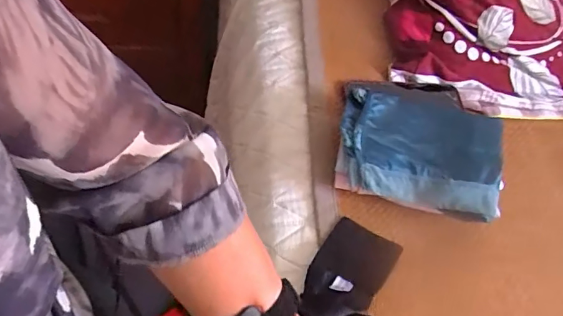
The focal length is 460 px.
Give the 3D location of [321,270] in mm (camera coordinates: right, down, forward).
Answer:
(40, 114, 465)

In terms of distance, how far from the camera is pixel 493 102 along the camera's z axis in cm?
62.4

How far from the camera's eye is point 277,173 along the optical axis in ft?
1.766

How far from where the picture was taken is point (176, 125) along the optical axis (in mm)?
265

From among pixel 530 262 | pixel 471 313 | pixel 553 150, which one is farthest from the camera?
pixel 553 150

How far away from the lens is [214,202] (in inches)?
10.64

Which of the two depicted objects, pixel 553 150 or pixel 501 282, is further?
pixel 553 150

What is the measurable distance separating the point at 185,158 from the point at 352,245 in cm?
27.9

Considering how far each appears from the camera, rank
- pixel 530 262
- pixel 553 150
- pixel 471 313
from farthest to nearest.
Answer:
pixel 553 150
pixel 530 262
pixel 471 313

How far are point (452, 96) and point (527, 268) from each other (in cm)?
24.7

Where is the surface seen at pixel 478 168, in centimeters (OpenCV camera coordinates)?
(20.9, 1.2, 48.6)

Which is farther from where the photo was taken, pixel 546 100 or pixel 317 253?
pixel 546 100

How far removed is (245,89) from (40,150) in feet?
1.427

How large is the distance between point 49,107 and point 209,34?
2.666 ft

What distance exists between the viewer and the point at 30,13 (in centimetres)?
18.5

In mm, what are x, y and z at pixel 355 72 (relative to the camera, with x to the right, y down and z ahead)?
(102, -119, 637)

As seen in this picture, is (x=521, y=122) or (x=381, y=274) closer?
(x=381, y=274)

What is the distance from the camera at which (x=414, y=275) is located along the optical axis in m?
0.470

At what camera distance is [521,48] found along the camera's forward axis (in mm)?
624

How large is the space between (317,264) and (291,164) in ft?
0.421

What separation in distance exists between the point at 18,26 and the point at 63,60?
0.023 m

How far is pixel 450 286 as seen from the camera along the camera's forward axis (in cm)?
46.8

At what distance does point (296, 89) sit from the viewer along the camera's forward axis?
0.603 m
